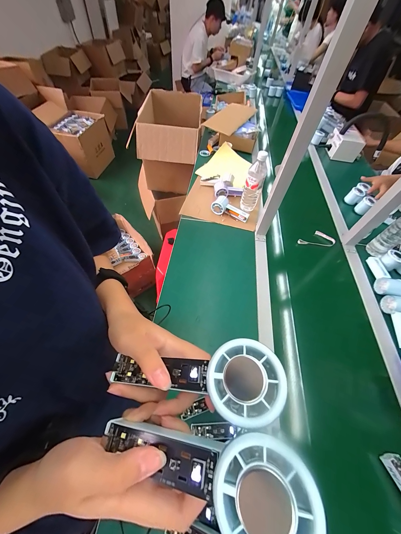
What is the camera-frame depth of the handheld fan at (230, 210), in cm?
79.3
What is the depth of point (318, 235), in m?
0.749
